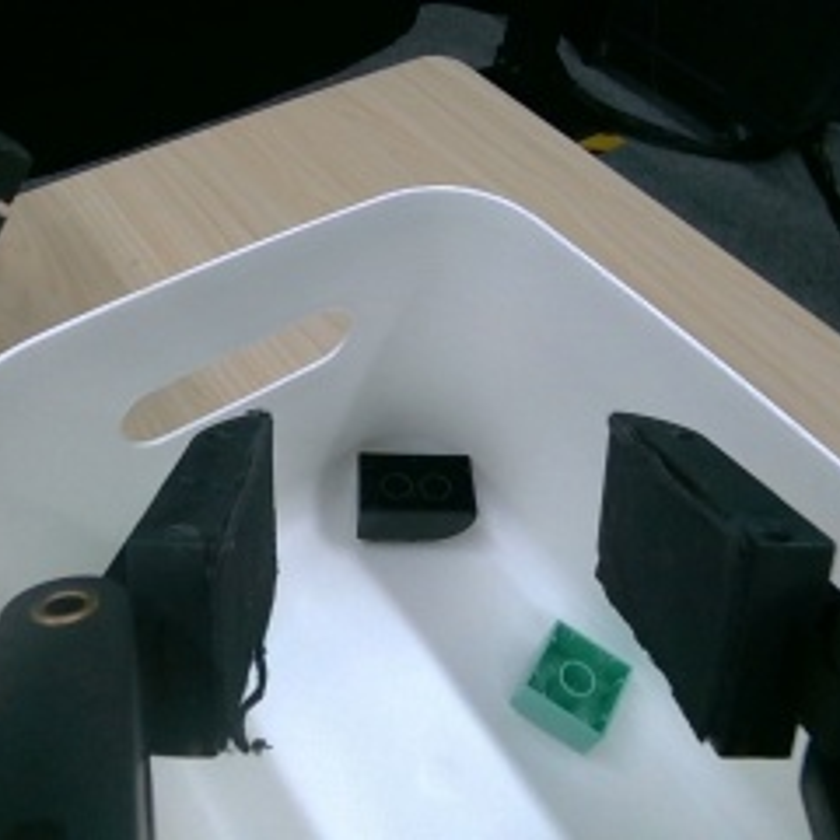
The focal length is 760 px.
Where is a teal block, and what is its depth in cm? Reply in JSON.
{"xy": [568, 694], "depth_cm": 26.8}
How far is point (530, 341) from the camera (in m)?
0.25
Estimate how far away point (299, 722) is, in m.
0.28
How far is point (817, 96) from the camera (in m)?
1.46
